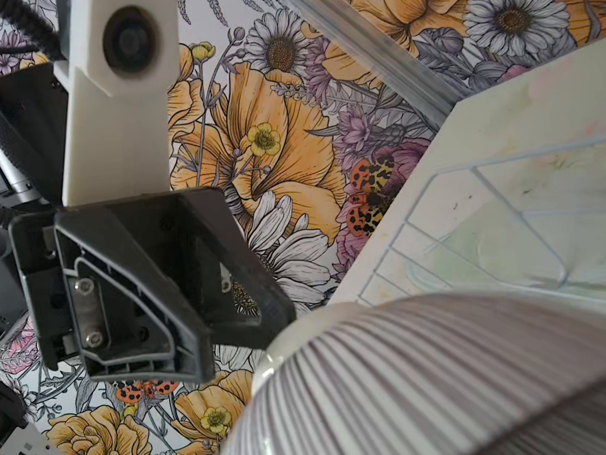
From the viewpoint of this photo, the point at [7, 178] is 190 millimeters away.
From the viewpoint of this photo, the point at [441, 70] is 752 millimeters away.
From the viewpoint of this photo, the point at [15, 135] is 174 millimeters away.
